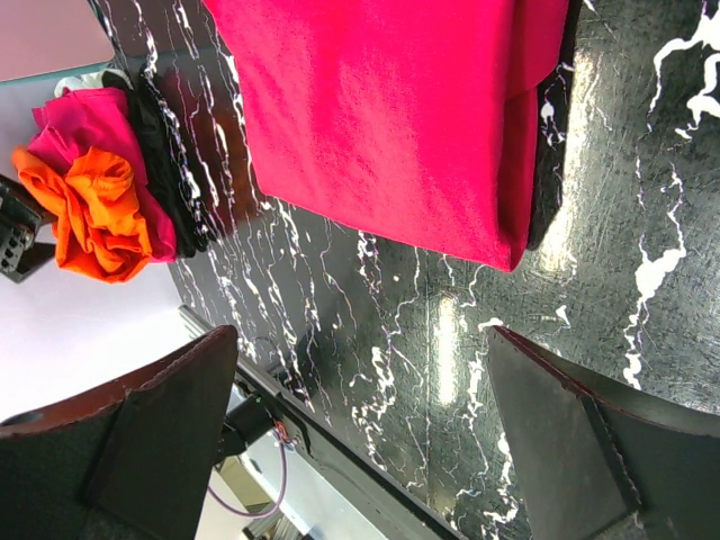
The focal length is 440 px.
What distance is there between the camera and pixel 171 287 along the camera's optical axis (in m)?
0.864

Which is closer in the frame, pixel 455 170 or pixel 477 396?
pixel 455 170

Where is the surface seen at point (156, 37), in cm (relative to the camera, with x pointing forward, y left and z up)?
(42.0, 20.0, 22.9)

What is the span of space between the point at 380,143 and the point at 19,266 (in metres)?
0.613

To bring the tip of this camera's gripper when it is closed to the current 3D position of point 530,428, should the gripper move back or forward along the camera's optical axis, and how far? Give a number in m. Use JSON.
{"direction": "back", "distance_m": 0.040}

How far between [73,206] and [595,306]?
53.4 centimetres

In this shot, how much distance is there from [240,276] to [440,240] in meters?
0.376

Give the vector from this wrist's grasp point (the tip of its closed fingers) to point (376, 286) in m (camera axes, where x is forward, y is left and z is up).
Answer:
(0.199, -0.011, 0.010)

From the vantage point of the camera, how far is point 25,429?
0.212ft

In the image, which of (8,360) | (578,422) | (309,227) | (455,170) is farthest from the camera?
(8,360)

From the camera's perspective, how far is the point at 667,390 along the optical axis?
0.695ft

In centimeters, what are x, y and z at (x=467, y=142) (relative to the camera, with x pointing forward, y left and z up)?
(18.5, -4.3, 5.6)

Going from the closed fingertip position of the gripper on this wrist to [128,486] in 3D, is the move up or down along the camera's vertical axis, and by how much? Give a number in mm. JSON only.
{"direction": "down", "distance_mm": 20}

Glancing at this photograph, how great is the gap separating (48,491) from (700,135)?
0.208 metres

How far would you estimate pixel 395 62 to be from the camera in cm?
19.5

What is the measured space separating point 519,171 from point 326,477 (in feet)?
1.988

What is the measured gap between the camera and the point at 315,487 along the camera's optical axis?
75.8 centimetres

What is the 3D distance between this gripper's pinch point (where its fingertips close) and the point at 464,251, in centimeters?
9.9

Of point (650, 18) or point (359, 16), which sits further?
point (359, 16)

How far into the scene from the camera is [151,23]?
414mm

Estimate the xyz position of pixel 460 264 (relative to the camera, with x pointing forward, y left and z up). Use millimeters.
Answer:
(272, -59, 6)

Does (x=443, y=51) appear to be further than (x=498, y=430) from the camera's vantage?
No

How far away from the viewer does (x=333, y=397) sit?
1.704 ft

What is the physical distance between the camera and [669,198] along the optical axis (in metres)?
0.174

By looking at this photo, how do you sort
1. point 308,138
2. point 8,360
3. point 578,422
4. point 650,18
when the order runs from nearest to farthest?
point 578,422, point 650,18, point 308,138, point 8,360

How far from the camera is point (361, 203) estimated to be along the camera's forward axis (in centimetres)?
26.0

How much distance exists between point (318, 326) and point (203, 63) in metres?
0.267
